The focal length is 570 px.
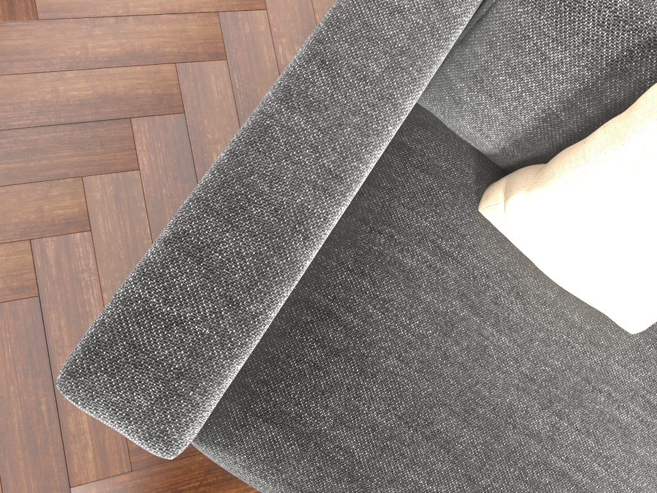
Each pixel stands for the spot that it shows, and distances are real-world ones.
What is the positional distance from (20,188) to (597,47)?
1249mm

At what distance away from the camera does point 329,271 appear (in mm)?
1129

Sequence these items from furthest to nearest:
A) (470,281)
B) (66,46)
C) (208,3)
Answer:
(208,3)
(66,46)
(470,281)

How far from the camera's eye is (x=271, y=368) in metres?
1.07

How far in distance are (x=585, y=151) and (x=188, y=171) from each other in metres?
0.93

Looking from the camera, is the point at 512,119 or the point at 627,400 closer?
the point at 512,119

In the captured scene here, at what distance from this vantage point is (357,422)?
3.56 feet

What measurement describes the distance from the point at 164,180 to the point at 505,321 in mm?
882

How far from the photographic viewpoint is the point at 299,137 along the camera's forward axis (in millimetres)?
847

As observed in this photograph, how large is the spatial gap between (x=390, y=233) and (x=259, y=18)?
2.57 ft

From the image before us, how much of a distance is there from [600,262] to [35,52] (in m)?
1.38

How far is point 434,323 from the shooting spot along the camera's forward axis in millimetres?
1153

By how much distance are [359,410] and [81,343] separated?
1.78 ft

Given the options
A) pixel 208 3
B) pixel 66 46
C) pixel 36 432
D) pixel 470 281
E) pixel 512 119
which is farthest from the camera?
pixel 208 3

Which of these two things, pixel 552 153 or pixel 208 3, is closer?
pixel 552 153

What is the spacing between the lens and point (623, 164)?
0.92m

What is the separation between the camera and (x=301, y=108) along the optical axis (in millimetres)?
856

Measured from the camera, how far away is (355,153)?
2.86 feet

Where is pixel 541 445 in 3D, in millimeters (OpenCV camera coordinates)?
(441, 387, 1180)

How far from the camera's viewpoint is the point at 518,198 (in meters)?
1.11

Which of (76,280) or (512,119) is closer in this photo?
(512,119)

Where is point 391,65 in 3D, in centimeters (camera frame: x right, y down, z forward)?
(10, -31, 90)

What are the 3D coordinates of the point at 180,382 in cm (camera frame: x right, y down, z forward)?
(-20, 16, 76)
